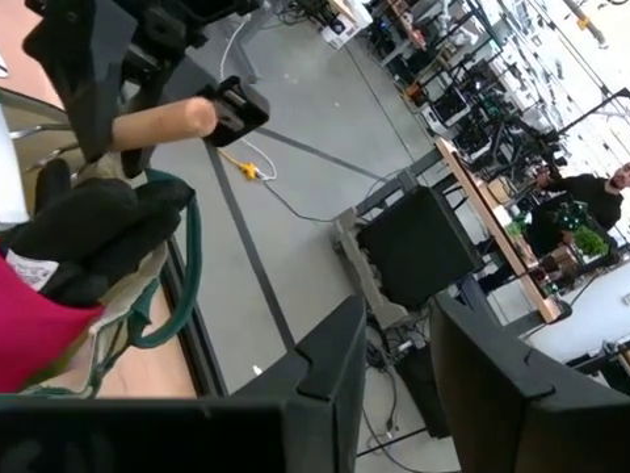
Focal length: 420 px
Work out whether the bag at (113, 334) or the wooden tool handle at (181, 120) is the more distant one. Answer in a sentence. Checking the bag at (113, 334) against the wooden tool handle at (181, 120), the farther from the camera turns out to be the bag.
